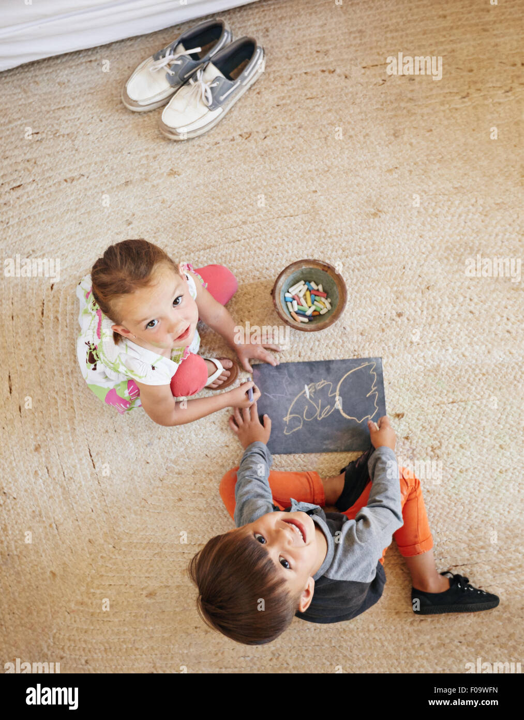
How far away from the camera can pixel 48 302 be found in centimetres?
116

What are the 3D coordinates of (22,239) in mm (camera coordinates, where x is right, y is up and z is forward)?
(-565, 284, 1192)

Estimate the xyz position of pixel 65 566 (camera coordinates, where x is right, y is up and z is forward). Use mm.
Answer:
(-424, -444, 1089)

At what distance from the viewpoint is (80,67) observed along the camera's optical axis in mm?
1235

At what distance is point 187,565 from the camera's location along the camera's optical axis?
1068mm

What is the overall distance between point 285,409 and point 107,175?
688 millimetres

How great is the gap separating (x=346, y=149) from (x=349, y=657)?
1.09 metres

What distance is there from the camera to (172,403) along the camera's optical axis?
97 cm

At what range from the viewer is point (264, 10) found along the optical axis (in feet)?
3.92

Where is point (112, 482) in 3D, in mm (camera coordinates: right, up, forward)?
(-328, -268, 1108)

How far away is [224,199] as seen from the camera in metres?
1.16

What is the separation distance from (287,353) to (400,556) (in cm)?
49

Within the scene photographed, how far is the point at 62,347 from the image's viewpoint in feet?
3.78

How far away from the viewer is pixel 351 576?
87 centimetres

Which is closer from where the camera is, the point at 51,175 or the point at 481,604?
the point at 481,604

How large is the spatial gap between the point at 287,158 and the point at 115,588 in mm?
1022

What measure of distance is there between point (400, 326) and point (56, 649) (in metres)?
1.01

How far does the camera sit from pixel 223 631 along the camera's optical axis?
0.79 metres

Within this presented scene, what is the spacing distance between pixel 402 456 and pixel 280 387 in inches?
11.8

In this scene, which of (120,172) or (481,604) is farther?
(120,172)
